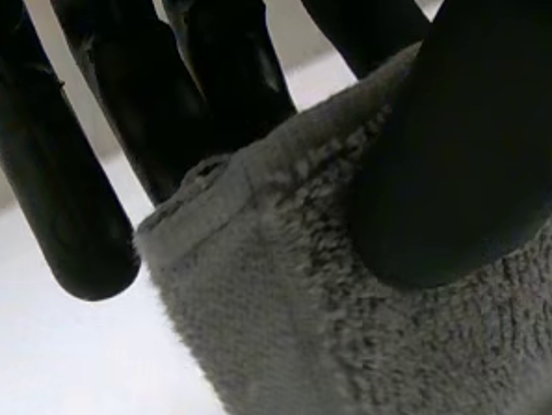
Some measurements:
additional distance point [309, 60] beyond point [58, 391] (cm) = 35.3
depth excess of point [13, 293] over point [177, 412] (cm) = 19.9
point [21, 222] distance from viewpoint (cm) = 70.3
further back: point [12, 265] or point [56, 410] = point [12, 265]
